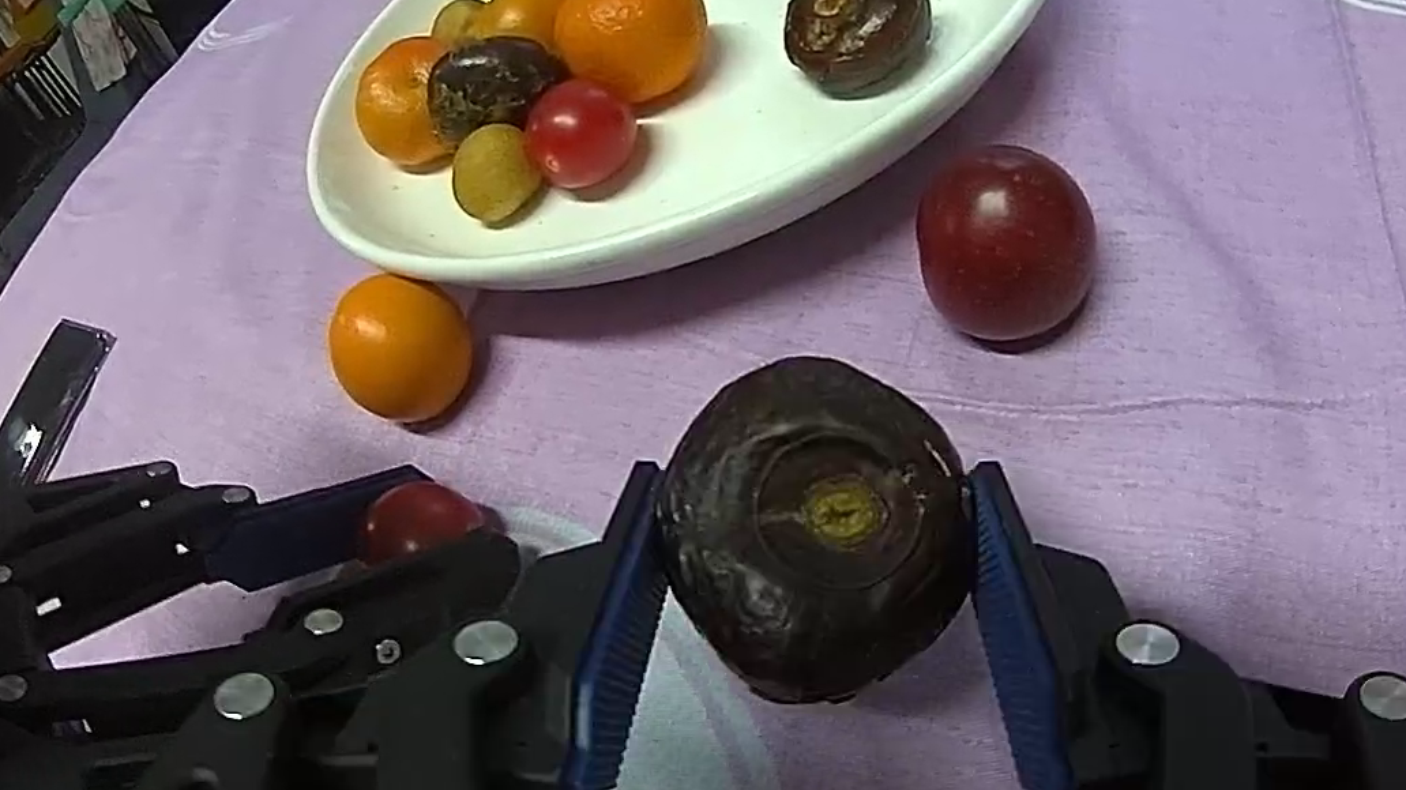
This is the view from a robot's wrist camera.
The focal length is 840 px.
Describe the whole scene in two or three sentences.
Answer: A black gripper with blue pads holds a dark brown, wrinkled fruit above a table covered with a light purple cloth. Behind it is a white plate with orange, red, green and dark brown fruits, and a few more fruits lie on the cloth. Another gripper at the left is near a small red fruit.
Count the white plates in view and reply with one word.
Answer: One
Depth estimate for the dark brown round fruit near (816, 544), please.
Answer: Around 102 millimetres
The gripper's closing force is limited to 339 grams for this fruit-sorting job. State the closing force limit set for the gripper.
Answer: 339 grams
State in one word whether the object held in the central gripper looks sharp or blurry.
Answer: Sharp
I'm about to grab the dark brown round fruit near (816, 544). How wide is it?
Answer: Around 42 millimetres
